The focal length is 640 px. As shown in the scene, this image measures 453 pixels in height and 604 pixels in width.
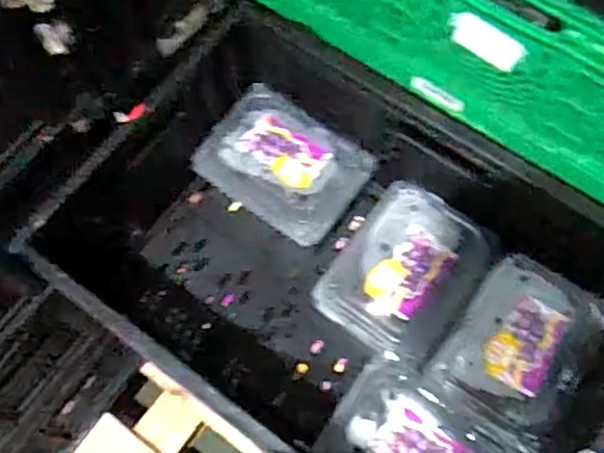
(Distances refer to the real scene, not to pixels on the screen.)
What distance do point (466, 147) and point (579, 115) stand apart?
0.477 feet

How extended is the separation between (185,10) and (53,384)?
0.662 meters

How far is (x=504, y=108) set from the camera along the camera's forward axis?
0.655 meters

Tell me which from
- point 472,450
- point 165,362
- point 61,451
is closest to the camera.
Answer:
point 165,362

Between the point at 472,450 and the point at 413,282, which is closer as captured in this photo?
the point at 472,450

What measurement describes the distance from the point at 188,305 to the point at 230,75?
0.315 meters

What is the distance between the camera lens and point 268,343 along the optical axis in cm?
86.3

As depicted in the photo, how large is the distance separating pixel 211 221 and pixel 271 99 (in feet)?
0.669

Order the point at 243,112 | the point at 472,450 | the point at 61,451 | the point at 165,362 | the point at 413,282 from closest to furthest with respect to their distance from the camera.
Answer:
the point at 165,362 < the point at 472,450 < the point at 413,282 < the point at 243,112 < the point at 61,451

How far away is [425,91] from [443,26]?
10.7 cm

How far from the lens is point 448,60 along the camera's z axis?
65.7 centimetres

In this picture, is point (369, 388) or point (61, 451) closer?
point (369, 388)

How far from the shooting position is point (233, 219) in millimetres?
949

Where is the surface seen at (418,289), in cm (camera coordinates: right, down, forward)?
(14.0, 7.5, 77.0)

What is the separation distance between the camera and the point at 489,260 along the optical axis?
78.0 cm

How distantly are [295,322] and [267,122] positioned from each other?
275 mm

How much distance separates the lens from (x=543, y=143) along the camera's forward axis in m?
0.657

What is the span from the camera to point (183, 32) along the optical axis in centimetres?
75.0

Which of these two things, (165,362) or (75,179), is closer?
(165,362)

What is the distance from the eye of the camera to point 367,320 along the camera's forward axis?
775 millimetres

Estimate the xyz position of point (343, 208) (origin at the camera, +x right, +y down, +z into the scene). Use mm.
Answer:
(56, -25, 867)

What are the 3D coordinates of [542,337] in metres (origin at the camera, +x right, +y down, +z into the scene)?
(0.279, 0.129, 0.744)

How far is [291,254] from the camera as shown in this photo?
91.8cm
